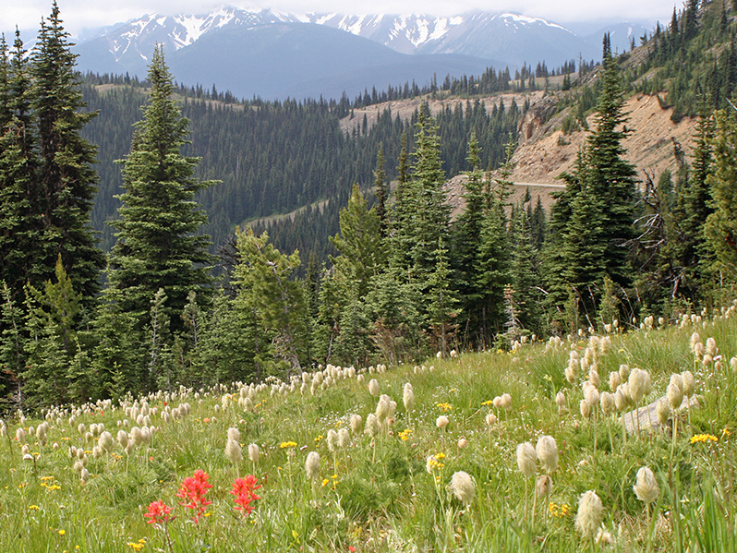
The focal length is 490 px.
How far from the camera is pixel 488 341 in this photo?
28660 millimetres

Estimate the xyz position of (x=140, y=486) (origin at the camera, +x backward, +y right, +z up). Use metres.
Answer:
(-3.67, -1.71, -1.58)

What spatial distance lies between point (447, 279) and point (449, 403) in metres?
22.5

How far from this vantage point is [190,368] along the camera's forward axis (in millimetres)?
22988

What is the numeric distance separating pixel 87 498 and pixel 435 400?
3.15m

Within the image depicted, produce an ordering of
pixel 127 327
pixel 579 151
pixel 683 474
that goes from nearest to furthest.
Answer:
1. pixel 683 474
2. pixel 127 327
3. pixel 579 151

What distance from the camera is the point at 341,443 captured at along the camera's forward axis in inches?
121

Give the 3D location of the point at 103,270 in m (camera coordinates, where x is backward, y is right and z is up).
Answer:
(-26.64, -14.42, 0.35)

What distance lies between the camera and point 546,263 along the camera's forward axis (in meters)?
35.8

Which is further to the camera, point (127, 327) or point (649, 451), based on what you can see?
point (127, 327)

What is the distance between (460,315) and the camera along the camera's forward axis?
1177 inches

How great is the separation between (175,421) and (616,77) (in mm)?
35932

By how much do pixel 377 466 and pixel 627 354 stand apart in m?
3.03

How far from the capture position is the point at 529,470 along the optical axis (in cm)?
185

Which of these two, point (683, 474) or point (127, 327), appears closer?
point (683, 474)

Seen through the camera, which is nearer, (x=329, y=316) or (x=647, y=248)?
(x=647, y=248)

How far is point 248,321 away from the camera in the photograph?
2975 centimetres

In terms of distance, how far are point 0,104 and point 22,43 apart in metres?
3.58

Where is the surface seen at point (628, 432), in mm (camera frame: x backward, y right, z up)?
(-2870, 1525, -916)

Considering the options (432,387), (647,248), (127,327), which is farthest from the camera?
(647,248)

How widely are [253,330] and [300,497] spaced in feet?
90.9

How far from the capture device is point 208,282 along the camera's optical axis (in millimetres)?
31282

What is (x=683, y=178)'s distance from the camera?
261 ft
